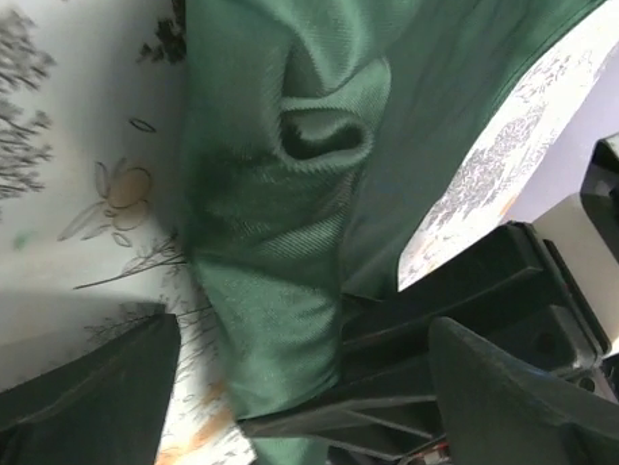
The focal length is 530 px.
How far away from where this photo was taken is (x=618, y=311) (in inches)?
7.25

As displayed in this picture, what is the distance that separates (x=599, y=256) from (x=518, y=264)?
1.17 inches

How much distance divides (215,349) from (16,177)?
0.118 metres

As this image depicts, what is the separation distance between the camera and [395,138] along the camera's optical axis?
20.1 cm

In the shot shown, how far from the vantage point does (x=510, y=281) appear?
0.634 feet

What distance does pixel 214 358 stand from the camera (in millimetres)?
194

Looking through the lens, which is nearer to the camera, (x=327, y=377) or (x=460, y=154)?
(x=327, y=377)

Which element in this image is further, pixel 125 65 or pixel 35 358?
pixel 35 358

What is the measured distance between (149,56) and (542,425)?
0.280 feet

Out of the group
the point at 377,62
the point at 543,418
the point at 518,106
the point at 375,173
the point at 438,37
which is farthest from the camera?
the point at 518,106

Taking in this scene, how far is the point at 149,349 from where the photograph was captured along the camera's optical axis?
0.122m

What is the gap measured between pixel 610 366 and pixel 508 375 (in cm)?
17.9

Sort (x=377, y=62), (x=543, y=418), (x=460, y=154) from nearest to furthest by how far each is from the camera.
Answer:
1. (x=543, y=418)
2. (x=377, y=62)
3. (x=460, y=154)

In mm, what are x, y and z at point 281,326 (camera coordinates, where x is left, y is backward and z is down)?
(8, -143, 26)

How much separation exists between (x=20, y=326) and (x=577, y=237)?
0.185m

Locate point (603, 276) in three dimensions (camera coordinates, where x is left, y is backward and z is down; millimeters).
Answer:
(-106, -189, 16)

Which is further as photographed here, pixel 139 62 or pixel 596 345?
pixel 596 345

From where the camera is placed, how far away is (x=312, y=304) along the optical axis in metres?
0.139

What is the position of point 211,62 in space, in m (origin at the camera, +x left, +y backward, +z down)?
(0.016, -0.089, -0.028)

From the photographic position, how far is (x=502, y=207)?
544 mm

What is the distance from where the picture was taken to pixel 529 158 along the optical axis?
1.571 ft

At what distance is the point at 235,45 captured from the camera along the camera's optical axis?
85 mm
